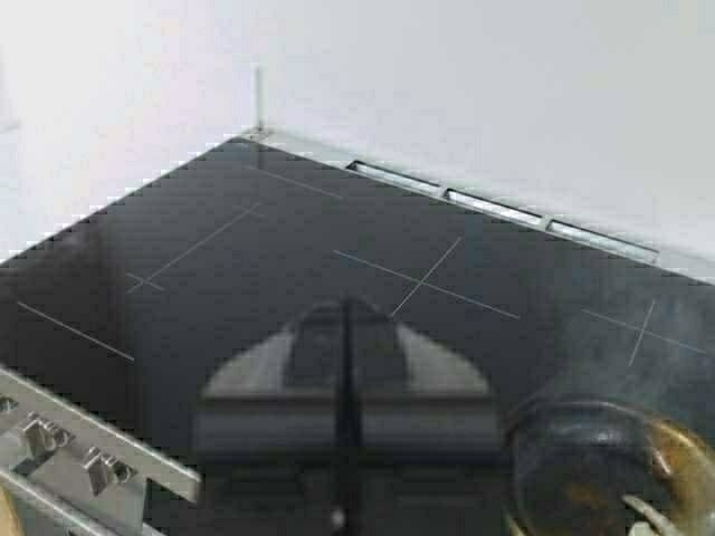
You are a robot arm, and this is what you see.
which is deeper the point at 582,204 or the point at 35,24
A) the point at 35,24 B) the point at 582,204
A
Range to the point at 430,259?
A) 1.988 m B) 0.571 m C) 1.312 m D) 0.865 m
D
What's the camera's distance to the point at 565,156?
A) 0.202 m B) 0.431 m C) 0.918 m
C
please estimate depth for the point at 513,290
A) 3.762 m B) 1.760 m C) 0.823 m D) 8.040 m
C
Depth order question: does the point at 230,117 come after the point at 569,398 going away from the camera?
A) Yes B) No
A
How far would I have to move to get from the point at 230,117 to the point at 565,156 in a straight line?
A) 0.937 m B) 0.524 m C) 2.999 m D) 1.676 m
B
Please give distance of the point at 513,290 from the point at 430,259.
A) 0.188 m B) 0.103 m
B
